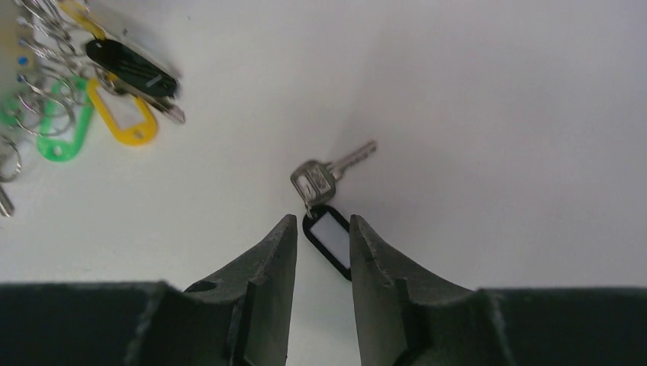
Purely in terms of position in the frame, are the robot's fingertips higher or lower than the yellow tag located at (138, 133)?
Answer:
Lower
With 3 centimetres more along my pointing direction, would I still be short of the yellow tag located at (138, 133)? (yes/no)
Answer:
Yes
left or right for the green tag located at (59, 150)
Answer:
left
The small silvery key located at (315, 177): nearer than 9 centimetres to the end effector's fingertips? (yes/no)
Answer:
Yes
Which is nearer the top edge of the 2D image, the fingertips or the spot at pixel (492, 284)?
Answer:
The fingertips
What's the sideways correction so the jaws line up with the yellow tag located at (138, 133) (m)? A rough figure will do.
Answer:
0.10 to the left
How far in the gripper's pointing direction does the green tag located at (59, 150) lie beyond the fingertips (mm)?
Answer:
48
